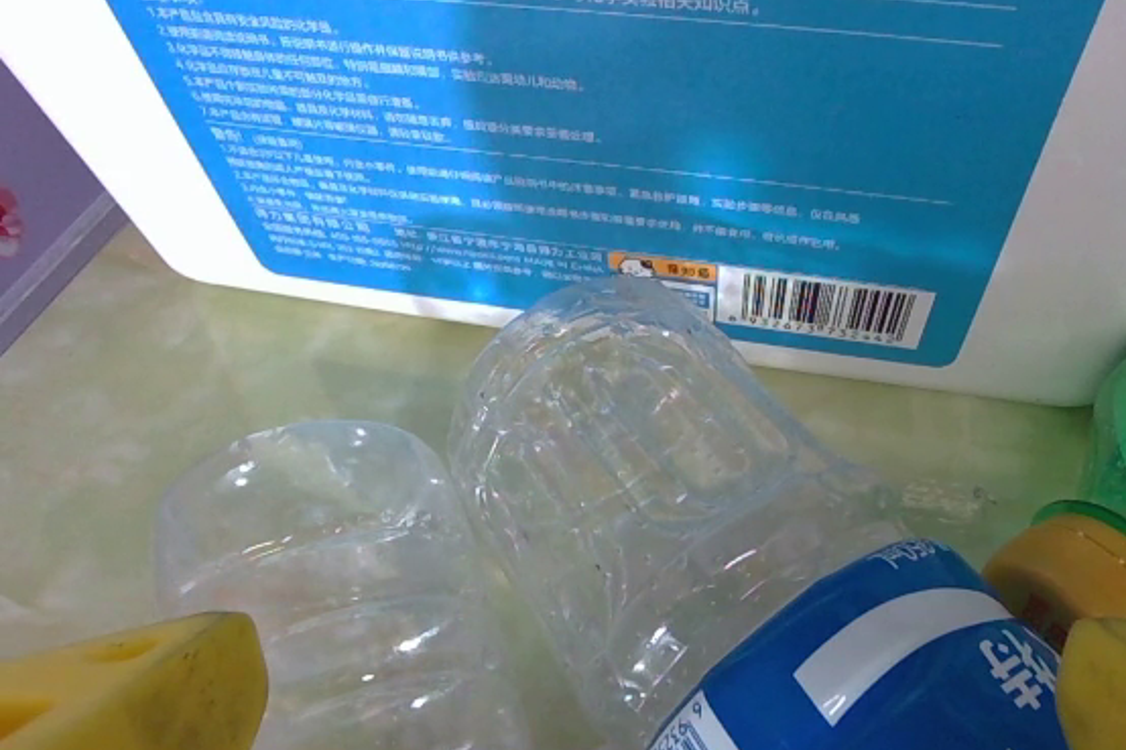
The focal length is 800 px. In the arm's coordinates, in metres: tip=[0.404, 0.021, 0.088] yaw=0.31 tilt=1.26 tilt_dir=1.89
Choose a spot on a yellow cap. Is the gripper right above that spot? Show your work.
Yellow cap: at (1094, 584)
Spot straight below the gripper: (662, 687)
Error right in the picture ≈ 0.069 m
Error up in the picture ≈ 0.019 m
Picture right, in the arm's axes = (cos(yaw), sin(yaw)) = (cos(0.31), sin(0.31)) = (0.952, 0.305)
Picture up, in the arm's axes = (-sin(yaw), cos(yaw)) = (-0.305, 0.952)
Move = error right * picture right + error up * picture up = 0.069 * (0.952, 0.305) + 0.019 * (-0.305, 0.952) = (0.060, 0.039) m
New position = tip + move = (0.404, 0.021) + (0.060, 0.039) = (0.464, 0.060) m
Distance to move = sqrt(0.060^2 + 0.039^2) = 0.072 m
Lined up (within 0.02 m)? 0.072 >= 0.02, so no
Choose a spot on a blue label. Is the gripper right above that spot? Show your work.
Blue label: at (814, 683)
Spot straight below the gripper: (662, 687)
Error right in the picture ≈ 0.020 m
Error up in the picture ≈ -0.004 m
Picture right, in the arm's axes = (cos(yaw), sin(yaw)) = (cos(0.31), sin(0.31)) = (0.952, 0.305)
Picture up, in the arm's axes = (-sin(yaw), cos(yaw)) = (-0.305, 0.952)
Move = error right * picture right + error up * picture up = 0.020 * (0.952, 0.305) + (-0.004) * (-0.305, 0.952) = (0.020, 0.002) m
New position = tip + move = (0.404, 0.021) + (0.020, 0.002) = (0.424, 0.023) m
Distance to move = sqrt(0.020^2 + 0.002^2) = 0.02010 m
Lined up (within 0.02 m)? 0.02010 >= 0.02, so no
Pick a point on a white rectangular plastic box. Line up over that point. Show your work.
White rectangular plastic box: at (610, 74)
Spot straight below the gripper: (662, 687)
Error right in the picture ≈ -0.010 m
Error up in the picture ≈ 0.097 m
Picture right, in the arm's axes = (cos(yaw), sin(yaw)) = (cos(0.31), sin(0.31)) = (0.952, 0.305)
Picture up, in the arm's axes = (-sin(yaw), cos(yaw)) = (-0.305, 0.952)
Move = error right * picture right + error up * picture up = -0.010 * (0.952, 0.305) + 0.097 * (-0.305, 0.952) = (-0.039, 0.089) m
New position = tip + move = (0.404, 0.021) + (-0.039, 0.089) = (0.365, 0.110) m
Distance to move = sqrt((-0.039)^2 + 0.089^2) = 0.097 m
Lined up before moving (within 0.02 m)? 0.097 >= 0.02, so no
